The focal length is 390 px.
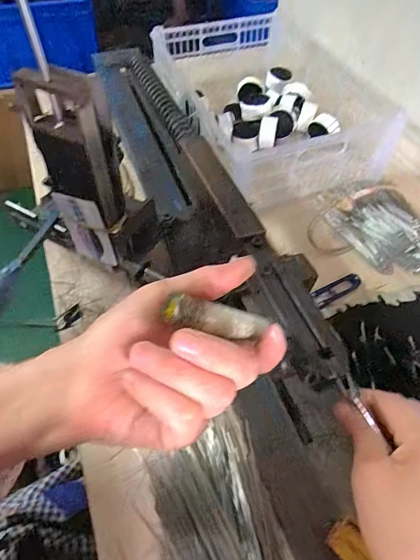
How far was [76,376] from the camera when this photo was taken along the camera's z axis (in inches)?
8.48

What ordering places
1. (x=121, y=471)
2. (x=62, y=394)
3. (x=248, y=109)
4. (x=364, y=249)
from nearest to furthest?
(x=62, y=394)
(x=121, y=471)
(x=364, y=249)
(x=248, y=109)

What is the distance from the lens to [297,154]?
0.533 m

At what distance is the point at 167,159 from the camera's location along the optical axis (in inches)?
26.57

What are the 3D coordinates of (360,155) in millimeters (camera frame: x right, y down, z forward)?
(229, -188, 594)

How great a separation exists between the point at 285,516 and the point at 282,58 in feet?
2.504

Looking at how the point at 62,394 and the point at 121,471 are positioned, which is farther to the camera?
the point at 121,471

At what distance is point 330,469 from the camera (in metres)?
0.352

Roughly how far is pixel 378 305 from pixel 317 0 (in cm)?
54.6

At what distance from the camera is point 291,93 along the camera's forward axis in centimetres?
68.6

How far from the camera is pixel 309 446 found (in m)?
0.363

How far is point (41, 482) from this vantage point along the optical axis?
0.449 meters

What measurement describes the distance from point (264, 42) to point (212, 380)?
77.9 cm

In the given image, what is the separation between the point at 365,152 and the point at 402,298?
0.237 m

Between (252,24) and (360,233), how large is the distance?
0.464 meters

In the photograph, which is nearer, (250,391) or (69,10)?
(250,391)

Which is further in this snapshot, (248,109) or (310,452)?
(248,109)

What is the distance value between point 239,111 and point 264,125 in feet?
0.212

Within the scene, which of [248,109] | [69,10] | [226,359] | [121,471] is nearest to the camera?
[226,359]

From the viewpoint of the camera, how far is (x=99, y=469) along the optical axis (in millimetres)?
386

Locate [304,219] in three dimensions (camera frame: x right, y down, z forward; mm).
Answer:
(139, -89, 575)

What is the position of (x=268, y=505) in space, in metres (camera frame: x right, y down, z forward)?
(0.053, 0.207, 0.355)

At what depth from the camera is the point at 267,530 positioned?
34.8 cm
